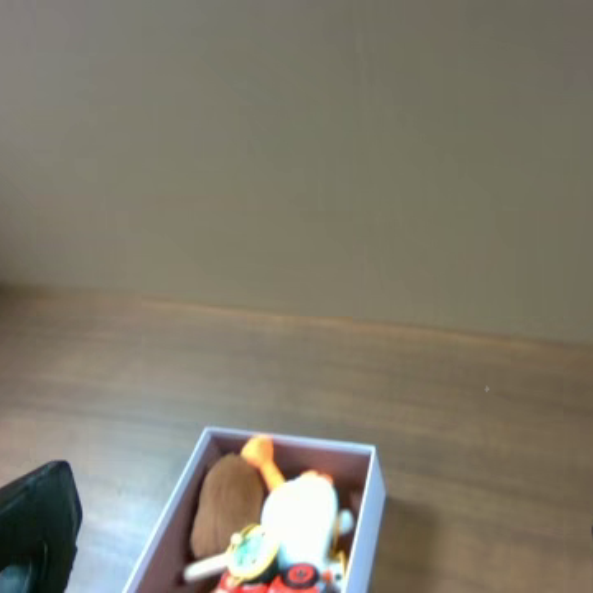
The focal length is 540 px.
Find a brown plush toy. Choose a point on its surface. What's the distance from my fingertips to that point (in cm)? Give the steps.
Where the fingertips would meet: at (346, 490), depth ≈ 9.5 cm
Brown plush toy: at (233, 488), depth ≈ 51.3 cm
Ahead = object depth − fingertip depth = 51.3 − 9.5 = 41.8 cm
Right of the fingertips ≈ -11.0 cm
Down from the fingertips ≈ 15.2 cm
Total distance = √(ahead² + right² + down²) = √(41.8² + (-11.0)² + 15.2²) = 45.8 cm
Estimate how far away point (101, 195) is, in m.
0.805
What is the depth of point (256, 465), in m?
0.534
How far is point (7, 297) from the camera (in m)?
1.010
